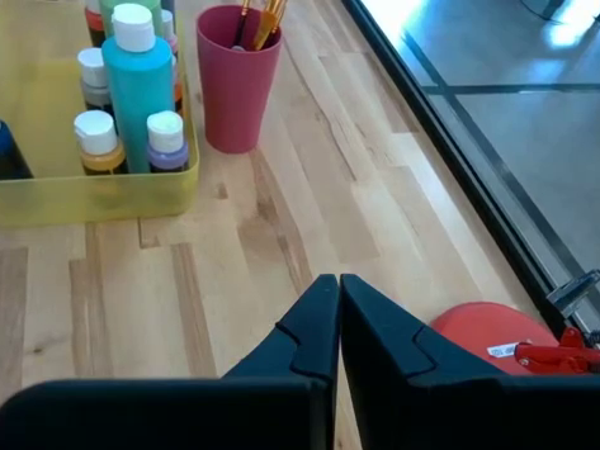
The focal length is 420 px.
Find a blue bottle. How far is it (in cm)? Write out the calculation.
Position in the image: (136, 51)
Edges: (111, 92), (172, 80)
Size in the image = √((172 − 111)² + (92 − 80)²) = 62 px
Actual size ≈ 4.6 cm
Distance from the camera = focal length × actual size ÷ size in the image = 420 × 4.6 ÷ 62 = 31.2 cm
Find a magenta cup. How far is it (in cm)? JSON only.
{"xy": [237, 71], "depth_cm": 36.0}
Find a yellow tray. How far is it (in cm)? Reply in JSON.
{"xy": [26, 69], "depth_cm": 45.5}
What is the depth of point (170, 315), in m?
0.336
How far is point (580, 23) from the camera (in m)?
2.978
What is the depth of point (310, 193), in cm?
43.8
